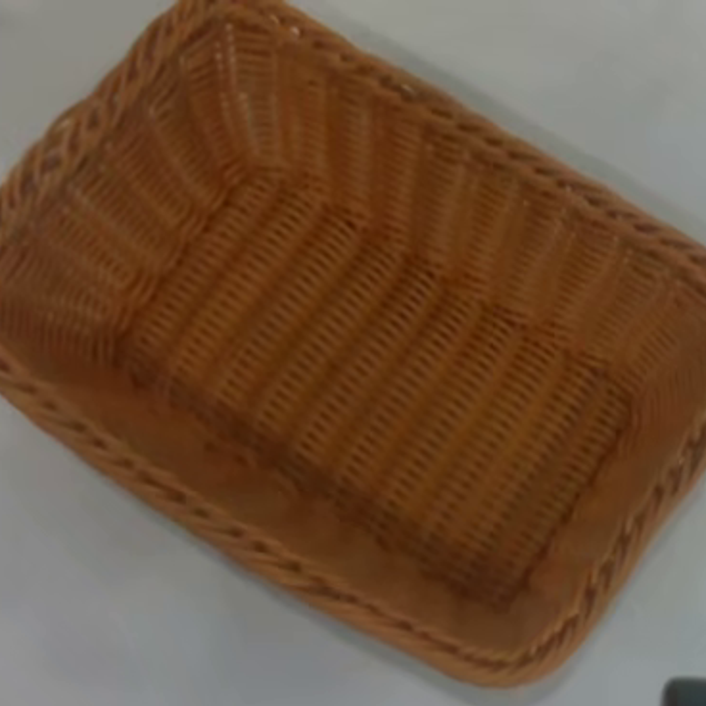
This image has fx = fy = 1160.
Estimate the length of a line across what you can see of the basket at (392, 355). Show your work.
Actual size: about 30.3 cm
Edges: (38, 143), (661, 519)
Size in pixels = sqrt((661 - 38)^2 + (519 - 143)^2) = 728 px
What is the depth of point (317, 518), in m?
0.53
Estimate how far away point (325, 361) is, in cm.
56.0
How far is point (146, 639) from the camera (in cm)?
53.2
